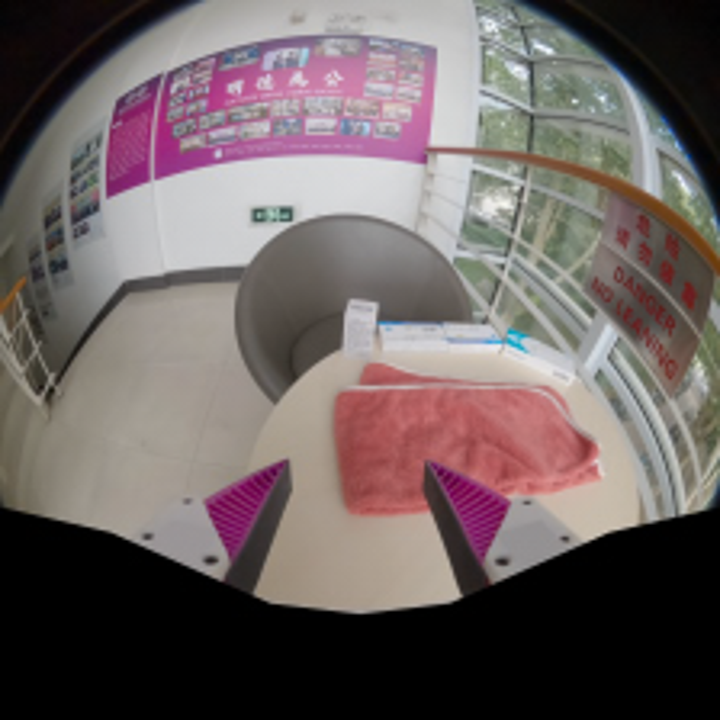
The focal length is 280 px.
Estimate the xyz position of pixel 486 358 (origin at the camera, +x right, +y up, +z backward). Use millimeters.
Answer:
(212, 1, -439)

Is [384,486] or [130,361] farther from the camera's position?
[130,361]

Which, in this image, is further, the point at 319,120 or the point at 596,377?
the point at 319,120

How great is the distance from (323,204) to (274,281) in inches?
53.61

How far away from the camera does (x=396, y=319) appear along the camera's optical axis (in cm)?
106.3

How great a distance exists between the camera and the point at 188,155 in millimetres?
1403

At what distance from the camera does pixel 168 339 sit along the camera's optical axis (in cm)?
158.1

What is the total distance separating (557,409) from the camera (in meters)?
0.34

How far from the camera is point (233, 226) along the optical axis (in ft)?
6.28

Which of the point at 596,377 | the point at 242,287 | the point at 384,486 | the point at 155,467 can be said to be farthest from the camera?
the point at 596,377

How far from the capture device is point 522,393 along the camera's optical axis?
0.36 meters

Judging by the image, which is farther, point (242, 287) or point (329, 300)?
point (329, 300)

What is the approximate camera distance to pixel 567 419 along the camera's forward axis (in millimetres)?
319

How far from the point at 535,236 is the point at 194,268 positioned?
9.936 feet

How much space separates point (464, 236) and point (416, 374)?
2.30m

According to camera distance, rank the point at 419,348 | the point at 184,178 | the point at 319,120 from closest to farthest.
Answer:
the point at 419,348 → the point at 319,120 → the point at 184,178

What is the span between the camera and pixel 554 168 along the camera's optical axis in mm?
535

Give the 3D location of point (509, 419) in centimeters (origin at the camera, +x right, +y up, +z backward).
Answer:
(19.3, -7.8, -32.2)

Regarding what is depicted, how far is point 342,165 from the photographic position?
168.5 centimetres

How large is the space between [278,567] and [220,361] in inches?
58.00

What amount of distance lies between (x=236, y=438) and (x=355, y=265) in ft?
2.87

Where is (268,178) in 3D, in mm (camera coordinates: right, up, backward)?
(-684, 1343, -1693)

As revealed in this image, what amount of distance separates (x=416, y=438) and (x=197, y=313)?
202.8cm
